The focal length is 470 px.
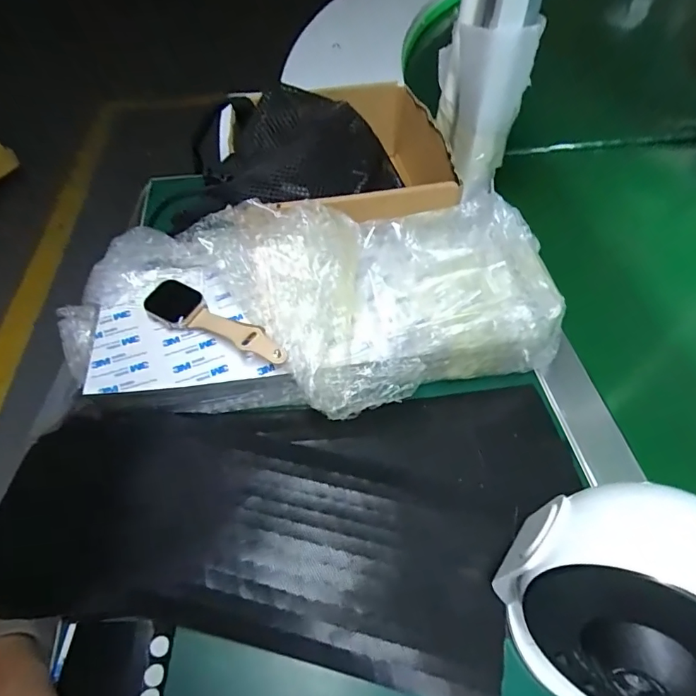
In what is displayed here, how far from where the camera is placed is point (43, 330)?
4.689 ft

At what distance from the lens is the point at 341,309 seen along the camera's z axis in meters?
0.35

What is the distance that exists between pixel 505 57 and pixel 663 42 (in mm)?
1320

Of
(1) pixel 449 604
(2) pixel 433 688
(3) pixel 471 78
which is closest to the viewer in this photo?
(2) pixel 433 688

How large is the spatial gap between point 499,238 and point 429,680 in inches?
12.02

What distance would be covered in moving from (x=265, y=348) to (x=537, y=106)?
143.0cm

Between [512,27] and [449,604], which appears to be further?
[512,27]

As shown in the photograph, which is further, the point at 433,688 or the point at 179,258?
the point at 179,258

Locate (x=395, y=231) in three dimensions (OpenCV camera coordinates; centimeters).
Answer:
(3.9, -9.6, 38.2)

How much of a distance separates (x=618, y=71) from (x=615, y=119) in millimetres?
143

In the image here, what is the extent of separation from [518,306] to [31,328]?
157.4cm

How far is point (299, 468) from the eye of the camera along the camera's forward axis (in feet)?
1.21

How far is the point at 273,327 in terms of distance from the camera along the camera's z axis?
349 millimetres

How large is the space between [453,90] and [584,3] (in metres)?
1.05

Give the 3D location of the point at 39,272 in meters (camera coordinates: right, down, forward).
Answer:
(-0.988, -0.241, 1.495)

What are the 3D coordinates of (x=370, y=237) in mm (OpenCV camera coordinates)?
(19, -92, 389)

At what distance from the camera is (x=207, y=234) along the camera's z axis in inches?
14.70

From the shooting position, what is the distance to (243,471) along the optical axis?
36.4 cm

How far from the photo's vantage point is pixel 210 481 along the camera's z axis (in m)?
0.36

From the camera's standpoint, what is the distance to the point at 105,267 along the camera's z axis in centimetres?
39.2

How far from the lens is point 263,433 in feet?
1.20

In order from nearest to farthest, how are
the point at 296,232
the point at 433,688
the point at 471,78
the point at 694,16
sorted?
the point at 433,688 < the point at 296,232 < the point at 471,78 < the point at 694,16

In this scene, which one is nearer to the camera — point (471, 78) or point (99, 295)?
point (99, 295)
